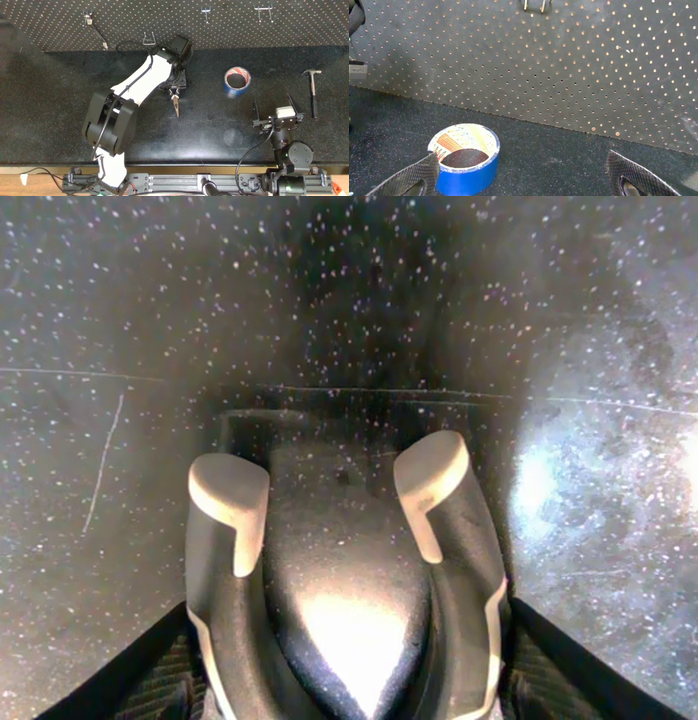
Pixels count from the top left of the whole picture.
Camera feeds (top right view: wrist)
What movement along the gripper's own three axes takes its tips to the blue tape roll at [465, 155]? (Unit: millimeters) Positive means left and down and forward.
94, 139, 133
